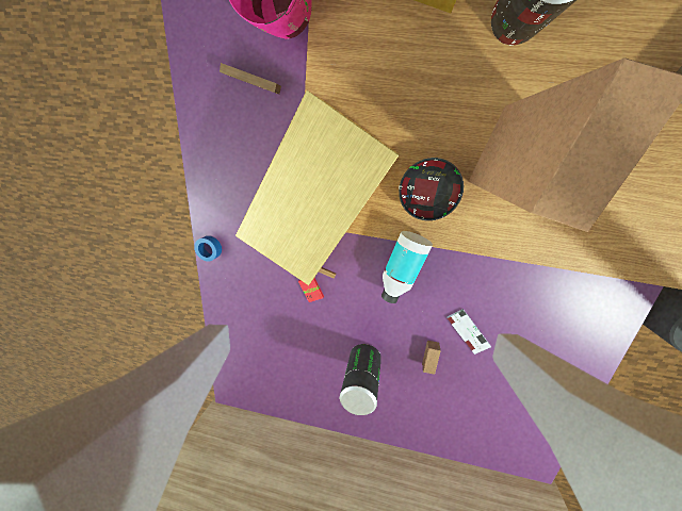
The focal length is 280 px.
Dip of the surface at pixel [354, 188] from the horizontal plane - 0 degrees
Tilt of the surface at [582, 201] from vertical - 90 degrees
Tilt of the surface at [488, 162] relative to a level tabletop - 90 degrees
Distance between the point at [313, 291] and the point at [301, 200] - 21 cm
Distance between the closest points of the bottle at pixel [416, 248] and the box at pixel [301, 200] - 8 cm
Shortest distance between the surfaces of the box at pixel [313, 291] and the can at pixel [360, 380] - 13 cm
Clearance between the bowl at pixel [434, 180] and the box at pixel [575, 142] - 1 cm
